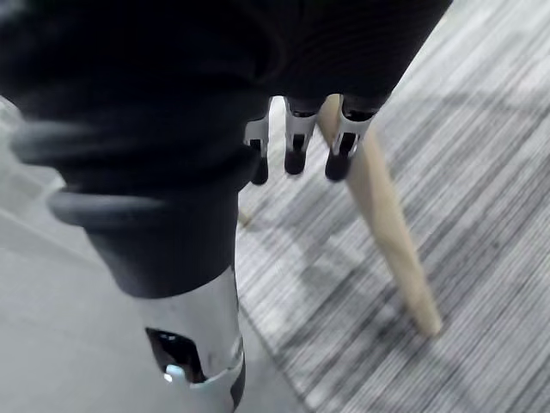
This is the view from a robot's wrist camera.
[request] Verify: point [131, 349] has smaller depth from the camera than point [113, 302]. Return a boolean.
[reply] true
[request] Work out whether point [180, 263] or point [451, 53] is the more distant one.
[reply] point [451, 53]
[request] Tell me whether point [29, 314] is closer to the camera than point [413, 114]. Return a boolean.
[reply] true
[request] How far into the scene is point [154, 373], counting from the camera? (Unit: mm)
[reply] 178mm
